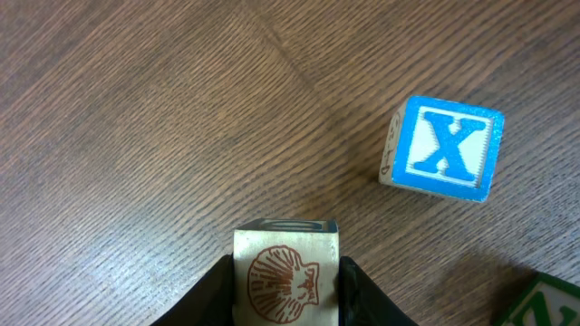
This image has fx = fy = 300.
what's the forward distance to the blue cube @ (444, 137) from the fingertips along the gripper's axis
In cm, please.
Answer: 1.7cm
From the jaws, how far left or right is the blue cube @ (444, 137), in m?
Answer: 0.050m to the right
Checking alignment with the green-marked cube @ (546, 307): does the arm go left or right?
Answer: Right
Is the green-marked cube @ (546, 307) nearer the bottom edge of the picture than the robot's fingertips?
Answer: Yes
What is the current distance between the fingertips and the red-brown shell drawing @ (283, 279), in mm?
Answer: 12mm
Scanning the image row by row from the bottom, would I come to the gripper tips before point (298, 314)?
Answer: No
